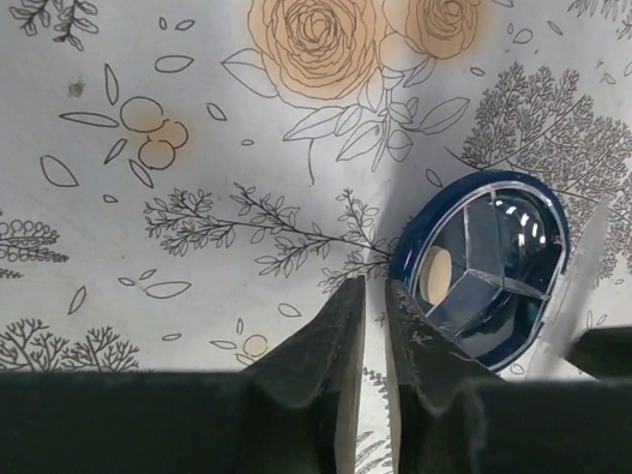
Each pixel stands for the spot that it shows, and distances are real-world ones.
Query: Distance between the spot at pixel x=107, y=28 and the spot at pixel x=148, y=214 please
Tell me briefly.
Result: They're about 4.4 cm apart.
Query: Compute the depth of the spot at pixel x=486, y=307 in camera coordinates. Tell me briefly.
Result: 18.2 cm from the camera.
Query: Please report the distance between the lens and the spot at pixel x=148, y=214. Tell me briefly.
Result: The spot at pixel x=148, y=214 sits about 13.5 cm away.
